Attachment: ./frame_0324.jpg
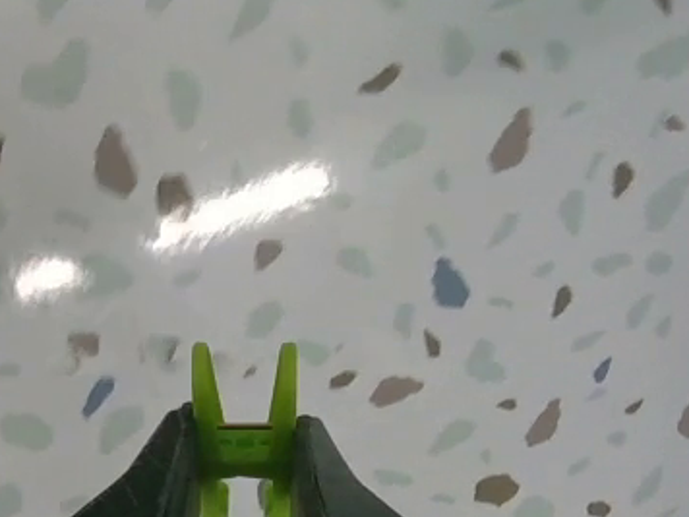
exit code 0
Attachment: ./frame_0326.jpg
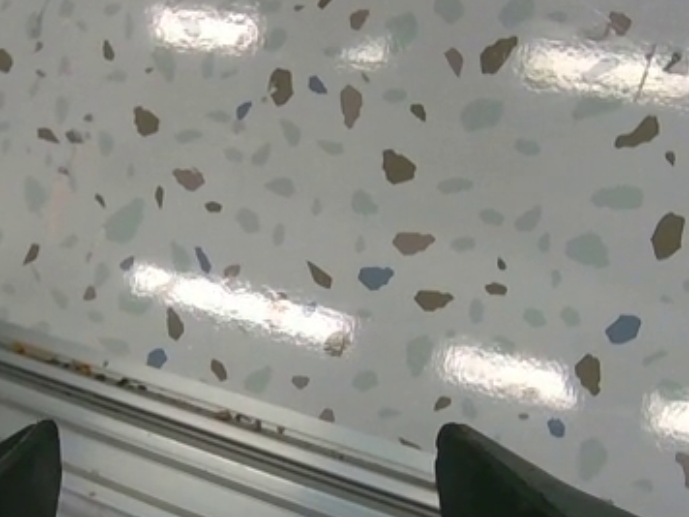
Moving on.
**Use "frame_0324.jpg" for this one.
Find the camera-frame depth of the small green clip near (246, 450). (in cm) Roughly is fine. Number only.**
13

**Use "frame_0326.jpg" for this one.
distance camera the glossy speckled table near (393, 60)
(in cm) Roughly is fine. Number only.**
40

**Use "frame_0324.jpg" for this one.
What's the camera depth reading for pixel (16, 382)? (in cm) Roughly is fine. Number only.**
24

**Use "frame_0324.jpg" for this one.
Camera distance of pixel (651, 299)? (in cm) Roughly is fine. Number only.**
32

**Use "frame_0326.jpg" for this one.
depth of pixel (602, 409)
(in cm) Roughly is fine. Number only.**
37

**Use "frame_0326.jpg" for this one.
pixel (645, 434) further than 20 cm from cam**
Yep.

